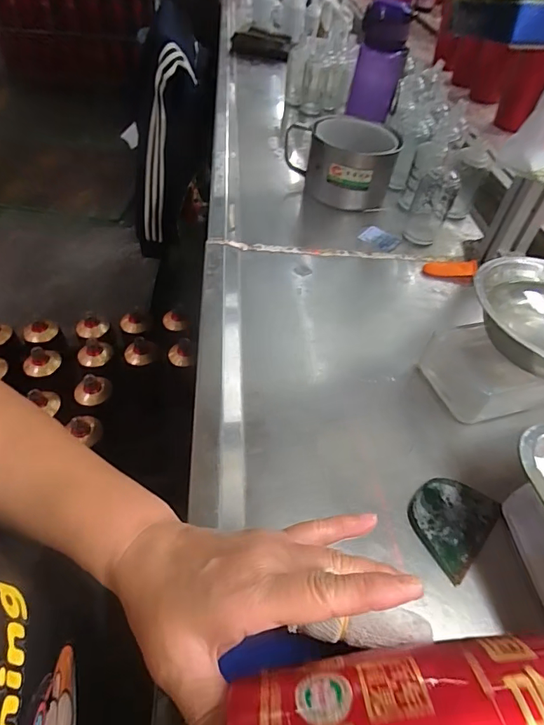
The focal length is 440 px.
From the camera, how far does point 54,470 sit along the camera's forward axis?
276 millimetres

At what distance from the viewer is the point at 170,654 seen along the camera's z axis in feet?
0.67

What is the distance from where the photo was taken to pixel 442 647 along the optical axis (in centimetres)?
19.7

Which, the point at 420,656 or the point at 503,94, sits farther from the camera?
the point at 503,94

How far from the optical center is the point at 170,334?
3.434ft

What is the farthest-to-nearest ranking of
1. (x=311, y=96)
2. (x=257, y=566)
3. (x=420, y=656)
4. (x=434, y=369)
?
(x=311, y=96)
(x=434, y=369)
(x=257, y=566)
(x=420, y=656)

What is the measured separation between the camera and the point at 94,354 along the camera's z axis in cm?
97.2

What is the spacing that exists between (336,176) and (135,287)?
0.97 metres

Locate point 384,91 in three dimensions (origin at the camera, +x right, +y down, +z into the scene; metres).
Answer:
(0.190, -0.457, 0.743)

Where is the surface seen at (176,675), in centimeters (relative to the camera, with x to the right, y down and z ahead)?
(-4.4, 14.3, 20.1)

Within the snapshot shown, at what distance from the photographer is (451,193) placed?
1.997 ft

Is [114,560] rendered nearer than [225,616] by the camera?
No

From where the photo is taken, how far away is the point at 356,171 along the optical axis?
2.086 ft

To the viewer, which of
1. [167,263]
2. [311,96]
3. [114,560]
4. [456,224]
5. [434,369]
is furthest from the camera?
[167,263]

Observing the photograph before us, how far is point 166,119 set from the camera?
1.04m

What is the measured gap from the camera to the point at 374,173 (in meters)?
0.64

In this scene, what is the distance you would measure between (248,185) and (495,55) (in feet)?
2.02

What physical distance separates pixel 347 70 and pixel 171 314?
2.131 ft

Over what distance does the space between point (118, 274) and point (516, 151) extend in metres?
1.24

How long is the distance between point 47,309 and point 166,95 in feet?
2.39

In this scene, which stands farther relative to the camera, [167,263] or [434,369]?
[167,263]

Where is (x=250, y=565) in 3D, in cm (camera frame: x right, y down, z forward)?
(-1.1, 10.1, 21.9)

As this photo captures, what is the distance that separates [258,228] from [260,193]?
0.08m
